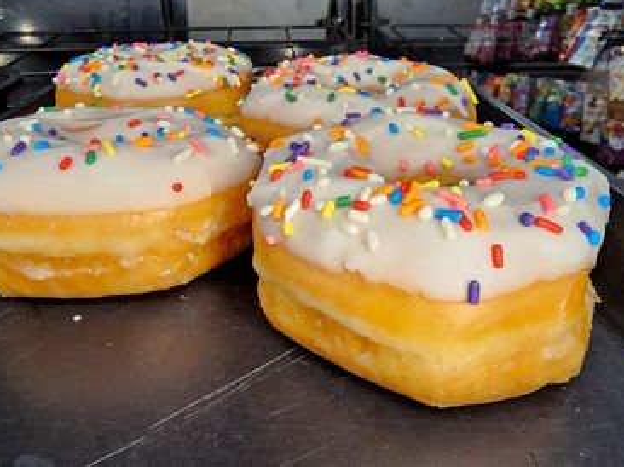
> Please tell me the depth of the glazed donut at 430,254 as seen from the camera. Use a full sentence.
From the viewpoint of this photo, the glazed donut at 430,254 is 27.3 centimeters away.
> What's the z-distance of the point at 452,241 from the camera? Use a full sentence.
The point at 452,241 sits 27.3 centimeters from the camera.
> Now find how far the point at 251,319 is from the glazed donut at 430,254. Use a full sentence.
A straight line from the glazed donut at 430,254 to the point at 251,319 would be 7.6 centimeters long.
> What's the straight distance from the point at 452,241 over to the point at 147,229? Use a full sentence.
The real-world distance between the point at 452,241 and the point at 147,229 is approximately 10.0 centimeters.
